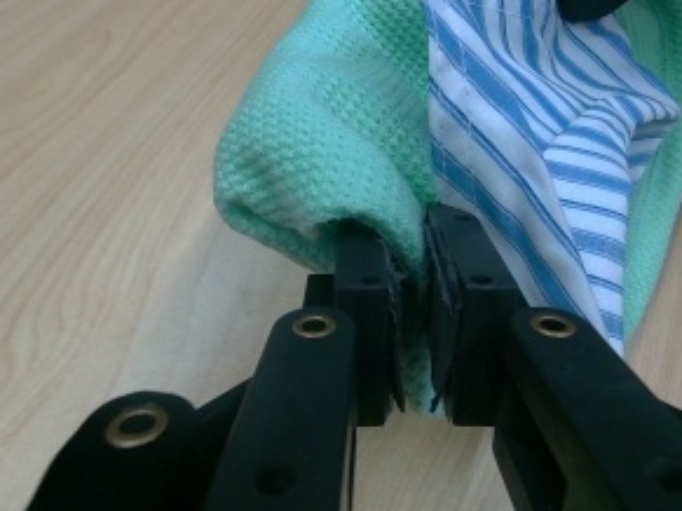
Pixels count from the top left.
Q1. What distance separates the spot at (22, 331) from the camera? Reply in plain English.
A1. The spot at (22, 331) appears at a camera distance of 6.6 inches.

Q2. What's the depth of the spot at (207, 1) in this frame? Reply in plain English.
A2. The z-distance from the camera to the spot at (207, 1) is 10.1 inches.

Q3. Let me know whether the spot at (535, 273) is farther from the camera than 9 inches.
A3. No

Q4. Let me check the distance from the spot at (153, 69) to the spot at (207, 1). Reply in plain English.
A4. The distance from the spot at (153, 69) to the spot at (207, 1) is 2.1 inches.

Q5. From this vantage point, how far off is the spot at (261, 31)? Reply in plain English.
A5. The distance between the lens and the spot at (261, 31) is 9.6 inches.

